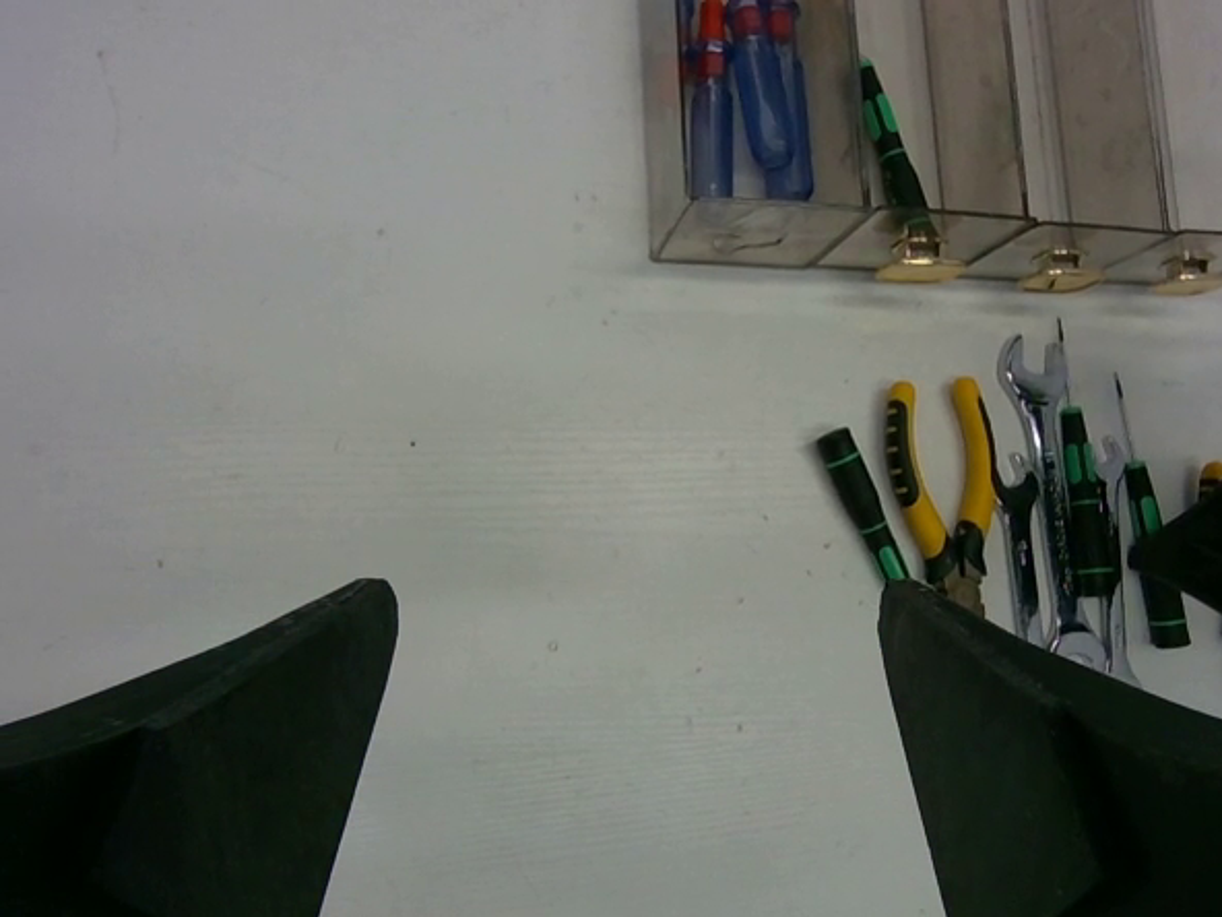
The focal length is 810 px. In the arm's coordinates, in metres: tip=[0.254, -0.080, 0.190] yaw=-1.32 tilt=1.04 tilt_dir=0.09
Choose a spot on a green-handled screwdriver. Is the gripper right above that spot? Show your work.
Green-handled screwdriver: at (1167, 620)
Going straight down, the gripper lands at: (530, 609)
Gap right in the picture ≈ 0.318 m
Gap up in the picture ≈ -0.006 m
Picture right, in the arm's axes = (cos(yaw), sin(yaw)) = (cos(-1.32), sin(-1.32)) = (0.248, -0.969)
Picture up, in the arm's axes = (-sin(yaw), cos(yaw)) = (0.969, 0.248)
Move = gap right × picture right + gap up × picture up = 0.318 × (0.248, -0.969) + (-0.006) × (0.969, 0.248) = (0.073, -0.310) m
Target = tip + move = (0.254, -0.080) + (0.073, -0.310) = (0.327, -0.390) m
Length of the move = √(0.073² + (-0.310)²) = 0.318 m
Lined up (within 0.02 m)? 0.318 ≥ 0.02, so no
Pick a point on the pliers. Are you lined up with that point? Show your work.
Pliers: at (956, 558)
Going straight down, the gripper lands at: (530, 609)
Gap right in the picture ≈ 0.196 m
Gap up in the picture ≈ 0.024 m
Picture right, in the arm's axes = (cos(yaw), sin(yaw)) = (cos(-1.32), sin(-1.32)) = (0.248, -0.969)
Picture up, in the arm's axes = (-sin(yaw), cos(yaw)) = (0.969, 0.248)
Move = gap right × picture right + gap up × picture up = 0.196 × (0.248, -0.969) + 0.024 × (0.969, 0.248) = (0.072, -0.184) m
Target = tip + move = (0.254, -0.080) + (0.072, -0.184) = (0.326, -0.264) m
Length of the move = √(0.072² + (-0.184)²) = 0.198 m
Lined up (within 0.02 m)? 0.198 ≥ 0.02, so no
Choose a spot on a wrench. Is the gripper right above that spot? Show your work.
Wrench: at (1035, 391)
Going straight down, the gripper lands at: (530, 609)
Gap right in the picture ≈ 0.251 m
Gap up in the picture ≈ 0.109 m
Picture right, in the arm's axes = (cos(yaw), sin(yaw)) = (cos(-1.32), sin(-1.32)) = (0.248, -0.969)
Picture up, in the arm's axes = (-sin(yaw), cos(yaw)) = (0.969, 0.248)
Move = gap right × picture right + gap up × picture up = 0.251 × (0.248, -0.969) + 0.109 × (0.969, 0.248) = (0.168, -0.216) m
Target = tip + move = (0.254, -0.080) + (0.168, -0.216) = (0.422, -0.296) m
Length of the move = √(0.168² + (-0.216)²) = 0.274 m
Lined up (within 0.02 m)? 0.274 ≥ 0.02, so no
